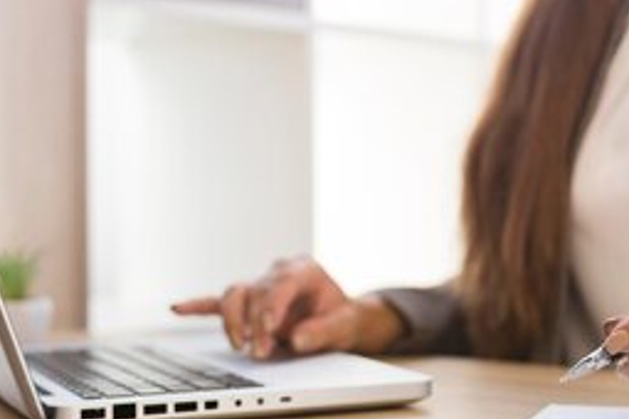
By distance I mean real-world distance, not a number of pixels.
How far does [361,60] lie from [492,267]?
0.90 metres

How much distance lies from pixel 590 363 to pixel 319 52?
1449 mm

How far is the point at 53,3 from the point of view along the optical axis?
5.11 ft

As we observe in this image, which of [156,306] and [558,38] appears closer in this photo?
[558,38]

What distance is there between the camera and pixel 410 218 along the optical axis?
2.16 metres

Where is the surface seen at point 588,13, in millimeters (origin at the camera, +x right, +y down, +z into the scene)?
(256, -185, 1328)

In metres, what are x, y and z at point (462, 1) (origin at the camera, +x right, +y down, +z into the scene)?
(0.22, -0.31, 2.13)

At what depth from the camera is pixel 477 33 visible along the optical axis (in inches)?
83.6

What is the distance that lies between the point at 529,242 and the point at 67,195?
0.56 meters

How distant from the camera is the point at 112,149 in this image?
6.23ft

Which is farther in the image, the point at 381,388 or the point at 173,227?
the point at 173,227

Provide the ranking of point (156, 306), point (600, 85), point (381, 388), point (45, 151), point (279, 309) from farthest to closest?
point (156, 306) → point (45, 151) → point (600, 85) → point (279, 309) → point (381, 388)

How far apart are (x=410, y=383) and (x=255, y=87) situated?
1043 millimetres

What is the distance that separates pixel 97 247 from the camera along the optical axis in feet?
6.10

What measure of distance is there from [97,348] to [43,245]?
472mm

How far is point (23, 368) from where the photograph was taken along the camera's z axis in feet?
2.53

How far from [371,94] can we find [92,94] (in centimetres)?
46

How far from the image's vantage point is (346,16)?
219 cm

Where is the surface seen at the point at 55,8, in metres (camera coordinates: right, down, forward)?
(-0.27, -0.21, 1.56)

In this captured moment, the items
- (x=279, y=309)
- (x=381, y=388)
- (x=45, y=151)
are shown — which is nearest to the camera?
(x=381, y=388)

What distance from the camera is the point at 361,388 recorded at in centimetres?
84

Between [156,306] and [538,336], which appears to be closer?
[538,336]

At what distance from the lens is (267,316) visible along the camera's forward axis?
1080 mm
